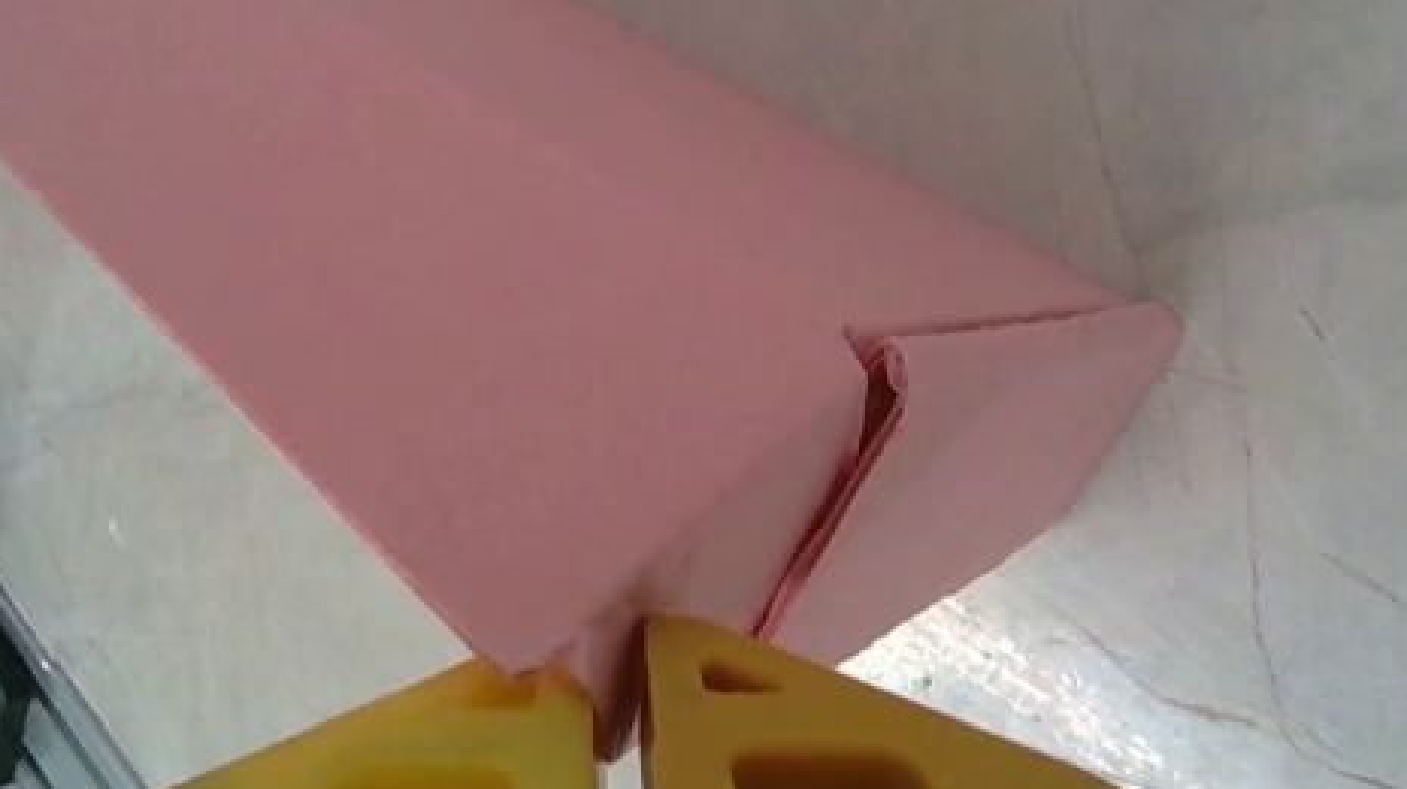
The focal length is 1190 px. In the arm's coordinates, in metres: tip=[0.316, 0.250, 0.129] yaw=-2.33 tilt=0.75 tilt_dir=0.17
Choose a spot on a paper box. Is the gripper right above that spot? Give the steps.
Paper box: at (612, 346)
Where the gripper would land: (815, 583)
Error right in the image: about -0.006 m
Error up in the image: about 0.026 m
Image right, in the arm's axes = (cos(yaw), sin(yaw)) = (cos(-2.33), sin(-2.33)) = (-0.688, -0.725)
Image up, in the arm's axes = (-sin(yaw), cos(yaw)) = (0.725, -0.688)
Move = error right * image right + error up * image up = -0.006 * (-0.688, -0.725) + 0.026 * (0.725, -0.688) = (0.023, -0.014) m
Target = tip + move = (0.316, 0.250) + (0.023, -0.014) = (0.339, 0.236) m
Distance to move = sqrt(0.023^2 + (-0.014)^2) = 0.027 m
Lined up (within 0.02 m)? 0.027 >= 0.02, so no
